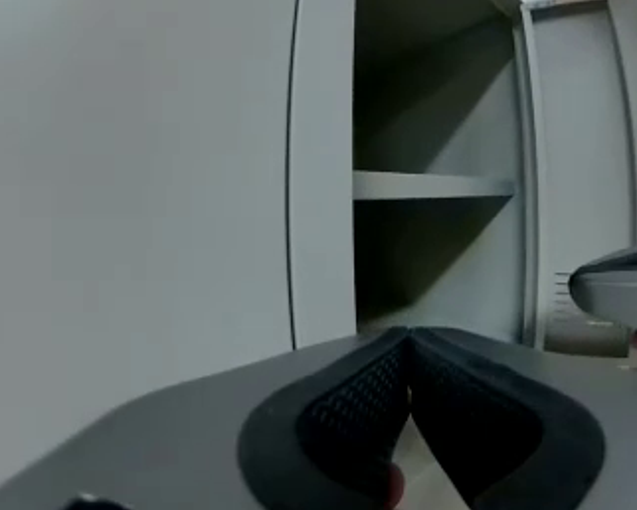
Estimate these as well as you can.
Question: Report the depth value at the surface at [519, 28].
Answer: 21.8 cm.

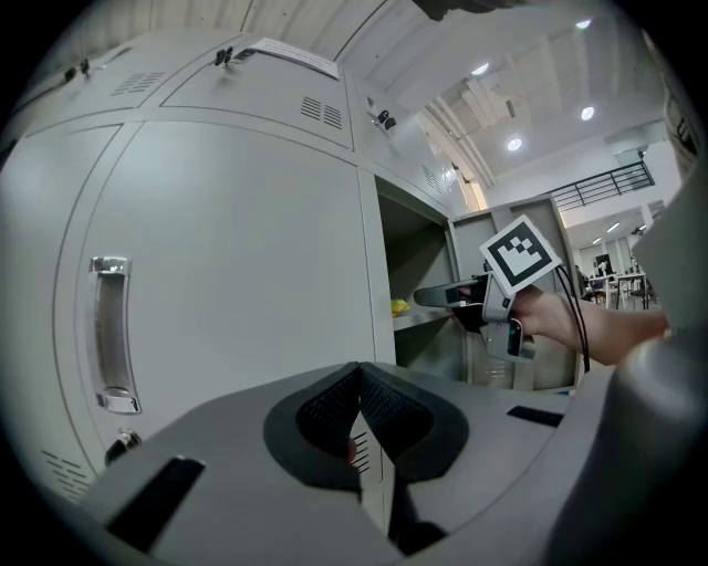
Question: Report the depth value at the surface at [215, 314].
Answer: 9.0 cm.

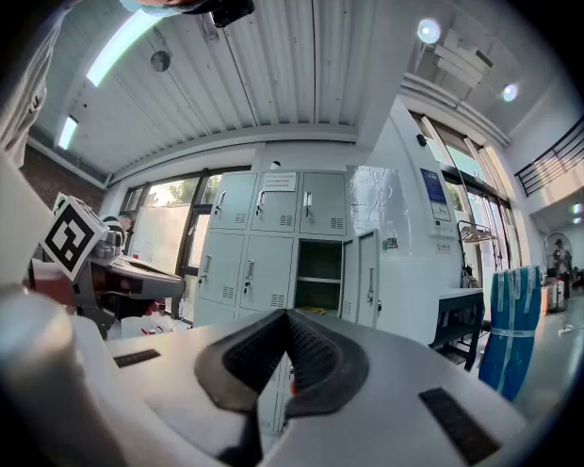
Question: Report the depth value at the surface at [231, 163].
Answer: 173.5 cm.

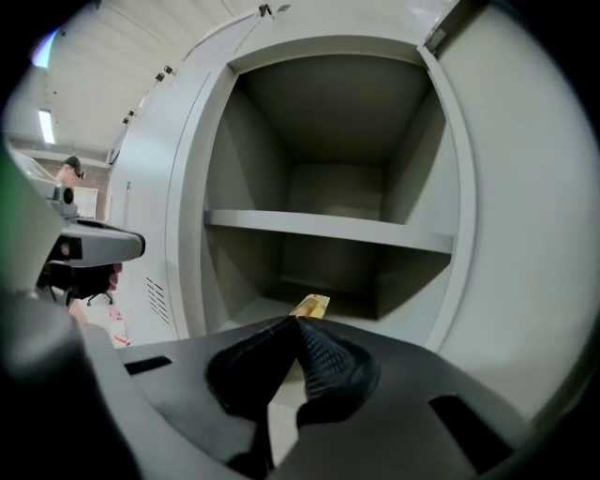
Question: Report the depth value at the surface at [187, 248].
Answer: 13.3 cm.

